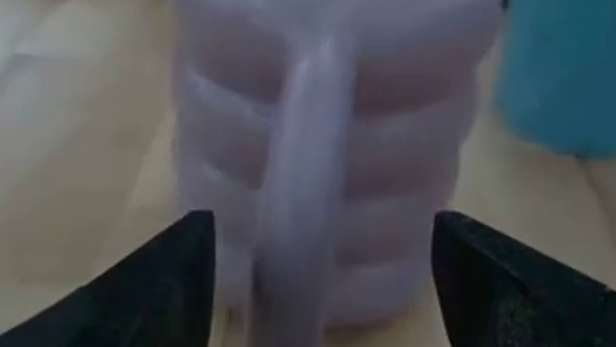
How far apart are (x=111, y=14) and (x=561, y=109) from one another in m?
0.255

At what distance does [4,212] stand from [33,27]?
0.531 feet

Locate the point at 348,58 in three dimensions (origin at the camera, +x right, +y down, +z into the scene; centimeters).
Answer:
(0.8, -2.3, 12.3)

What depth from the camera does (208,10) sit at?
0.452 ft

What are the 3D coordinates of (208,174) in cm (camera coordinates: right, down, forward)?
(-2.7, 0.0, 16.4)

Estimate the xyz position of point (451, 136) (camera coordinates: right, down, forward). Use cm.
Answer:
(3.5, -0.9, 15.6)

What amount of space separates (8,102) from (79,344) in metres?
0.250

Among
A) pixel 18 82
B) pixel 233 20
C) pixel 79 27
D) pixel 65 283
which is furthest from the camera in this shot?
pixel 79 27

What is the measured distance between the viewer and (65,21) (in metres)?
0.348

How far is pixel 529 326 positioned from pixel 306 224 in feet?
0.139

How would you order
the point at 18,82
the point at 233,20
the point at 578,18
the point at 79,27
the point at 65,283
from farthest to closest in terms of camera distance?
the point at 79,27 → the point at 18,82 → the point at 578,18 → the point at 65,283 → the point at 233,20

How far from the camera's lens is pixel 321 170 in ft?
0.363

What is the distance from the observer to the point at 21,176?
0.238 m

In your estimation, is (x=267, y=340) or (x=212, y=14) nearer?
(x=267, y=340)

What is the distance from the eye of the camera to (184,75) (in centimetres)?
15.9

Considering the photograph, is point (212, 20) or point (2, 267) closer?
point (212, 20)

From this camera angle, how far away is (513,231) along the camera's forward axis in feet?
0.773

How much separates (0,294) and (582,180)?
0.227 metres

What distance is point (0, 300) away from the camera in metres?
0.190

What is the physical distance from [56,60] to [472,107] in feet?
0.765

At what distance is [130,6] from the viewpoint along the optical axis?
37.2cm

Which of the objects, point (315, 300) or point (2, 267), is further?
point (2, 267)

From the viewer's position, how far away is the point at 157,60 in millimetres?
321
